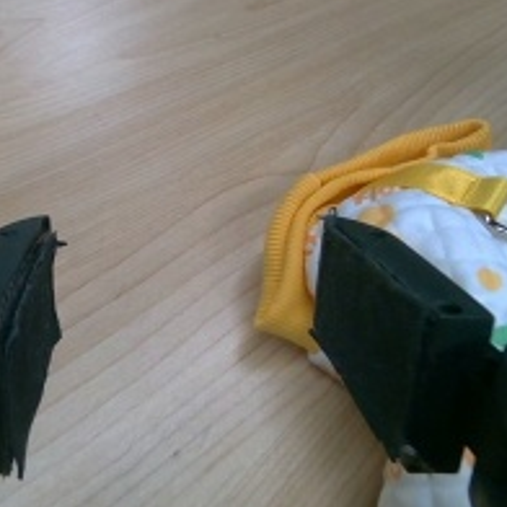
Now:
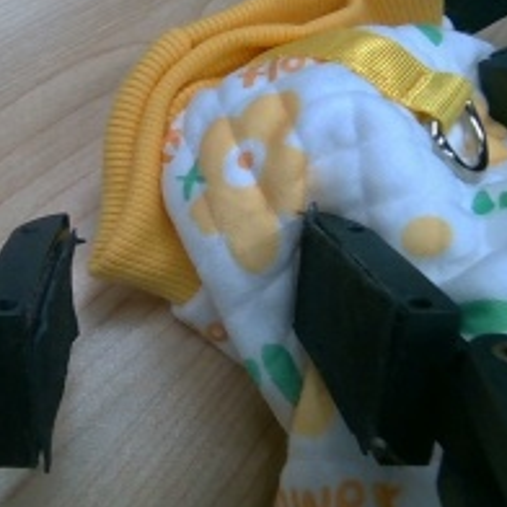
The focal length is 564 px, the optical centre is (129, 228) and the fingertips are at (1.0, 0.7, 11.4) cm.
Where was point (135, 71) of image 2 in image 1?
[287, 200]
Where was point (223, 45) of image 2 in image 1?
[342, 183]
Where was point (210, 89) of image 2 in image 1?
[334, 208]
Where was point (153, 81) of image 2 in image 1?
[297, 206]
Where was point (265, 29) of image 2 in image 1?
[368, 172]
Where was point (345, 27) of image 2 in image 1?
[420, 164]
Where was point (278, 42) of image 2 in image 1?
[376, 178]
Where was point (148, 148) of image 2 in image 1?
[295, 247]
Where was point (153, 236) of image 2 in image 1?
[298, 304]
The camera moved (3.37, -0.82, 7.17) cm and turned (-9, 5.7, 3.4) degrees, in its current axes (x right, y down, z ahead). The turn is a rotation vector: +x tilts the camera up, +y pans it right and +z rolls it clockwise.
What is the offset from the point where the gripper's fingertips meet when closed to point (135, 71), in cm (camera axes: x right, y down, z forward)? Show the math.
Same point in image 1: (287, 200)
Lens distortion: small
With the camera's turn undone = (287, 200) rotated by (9, -5.7, -3.4) degrees = (226, 104)
Shift in x = 226 - 135 = 91 px
Pixels from centre = 226 - 129 = 97 px
Depth = (focal length * move right - pixels from centre * move ahead) / shift = (564 * 3.37 - 97 * 7.17) / 91 = (1900.68 - 695.49) / 91 = 1205.19 / 91 = 13.2 cm
Right of the camera = (x - centre x) * depth / focal length = (135 - 129) * 13.2 / 564 = 0.1 cm
Down from the camera = (y - centre y) * depth / focal length = (71 - 228) * 13.2 / 564 = -3.7 cm
From the fingertips = (right, down, depth) - fingertips = (0.1, -3.7, 13.2) - (1.0, 0.7, 11.4) = (-0.9, -4.4, 1.8) cm
Is that point where the fingertips would close? no
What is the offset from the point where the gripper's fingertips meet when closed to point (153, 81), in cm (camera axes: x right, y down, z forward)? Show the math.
Same point in image 1: (297, 206)
Lens distortion: small
With the camera's turn undone = (297, 206) rotated by (9, -5.7, -3.4) degrees = (236, 109)
Shift in x = 236 - 153 = 83 px
Pixels from centre = 236 - 129 = 107 px
Depth = (focal length * move right - pixels from centre * move ahead) / shift = (564 * 3.37 - 107 * 7.17) / 83 = (1900.68 - 767.19) / 83 = 1133.49 / 83 = 13.7 cm
Right of the camera = (x - centre x) * depth / focal length = (153 - 129) * 13.7 / 564 = 0.6 cm
Down from the camera = (y - centre y) * depth / focal length = (81 - 228) * 13.7 / 564 = -3.6 cm
From the fingertips = (right, down, depth) - fingertips = (0.6, -3.6, 13.7) - (1.0, 0.7, 11.4) = (-0.4, -4.3, 2.3) cm
Is that point where the fingertips would close? no
